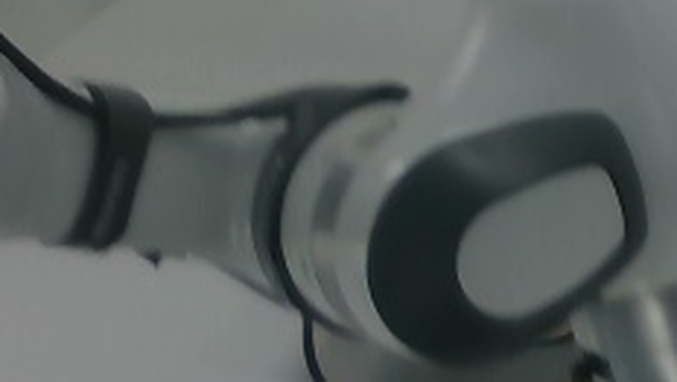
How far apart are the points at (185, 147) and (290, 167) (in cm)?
4.5
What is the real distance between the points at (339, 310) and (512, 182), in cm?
8.7
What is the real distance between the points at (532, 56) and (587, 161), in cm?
4.4
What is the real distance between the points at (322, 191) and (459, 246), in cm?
6.5
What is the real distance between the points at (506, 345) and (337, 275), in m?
0.066
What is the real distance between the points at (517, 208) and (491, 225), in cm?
1.2
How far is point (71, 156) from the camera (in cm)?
65.8
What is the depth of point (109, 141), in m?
0.668
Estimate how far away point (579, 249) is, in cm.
63.6
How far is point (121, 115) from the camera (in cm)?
67.2
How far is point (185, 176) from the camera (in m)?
0.692
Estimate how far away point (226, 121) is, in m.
0.706
